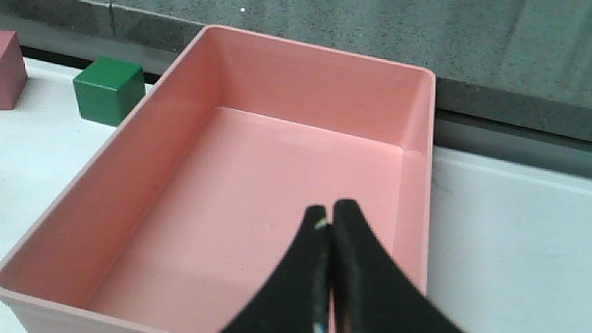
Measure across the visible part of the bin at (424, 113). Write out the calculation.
Actual size: about 24.5 cm
Opposite edges: (62, 194), (429, 194)
Size in pixels = 429 - 62 = 367 px
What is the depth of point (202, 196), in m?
0.46
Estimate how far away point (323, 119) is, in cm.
54.6
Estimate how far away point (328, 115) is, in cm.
54.2
